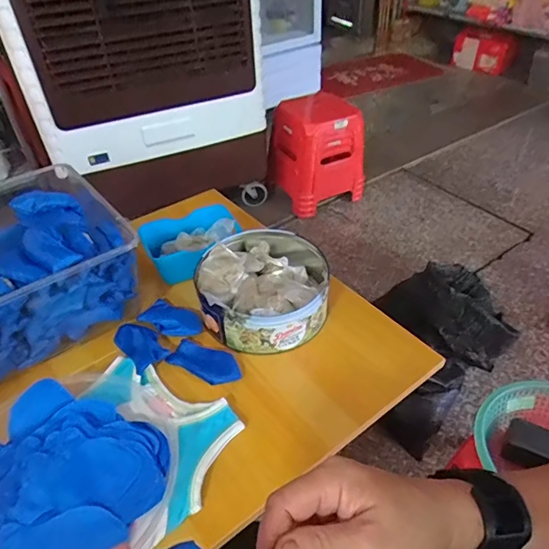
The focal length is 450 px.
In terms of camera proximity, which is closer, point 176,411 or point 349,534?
point 349,534

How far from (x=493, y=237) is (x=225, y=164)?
0.933 m

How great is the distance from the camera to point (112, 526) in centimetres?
44.1

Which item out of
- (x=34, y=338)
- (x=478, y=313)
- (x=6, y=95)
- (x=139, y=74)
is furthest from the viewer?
(x=6, y=95)

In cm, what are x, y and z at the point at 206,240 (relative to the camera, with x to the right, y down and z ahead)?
(-11.0, -5.5, 73.3)

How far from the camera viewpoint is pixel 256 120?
1.421 meters

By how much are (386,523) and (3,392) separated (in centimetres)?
51.3

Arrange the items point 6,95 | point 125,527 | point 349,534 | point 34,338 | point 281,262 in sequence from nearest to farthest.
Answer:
point 349,534 < point 125,527 < point 34,338 < point 281,262 < point 6,95

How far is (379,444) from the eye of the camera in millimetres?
989

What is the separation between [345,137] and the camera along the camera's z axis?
1528 mm

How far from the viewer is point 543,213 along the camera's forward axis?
159.0 cm

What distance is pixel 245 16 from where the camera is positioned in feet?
3.923

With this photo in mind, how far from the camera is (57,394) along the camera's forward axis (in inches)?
20.82

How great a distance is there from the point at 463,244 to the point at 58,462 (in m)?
1.375

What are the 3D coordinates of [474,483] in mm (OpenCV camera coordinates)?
(135, 141, 304)

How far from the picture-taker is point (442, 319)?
0.941 metres

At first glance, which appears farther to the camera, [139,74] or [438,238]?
[438,238]

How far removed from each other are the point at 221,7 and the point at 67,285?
3.086ft

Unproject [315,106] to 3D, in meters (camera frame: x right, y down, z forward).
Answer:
(0.144, -0.591, 1.579)

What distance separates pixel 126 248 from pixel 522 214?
4.870ft

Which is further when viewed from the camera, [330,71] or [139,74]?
[330,71]

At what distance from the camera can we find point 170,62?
120.2cm

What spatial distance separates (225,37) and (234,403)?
1.033m
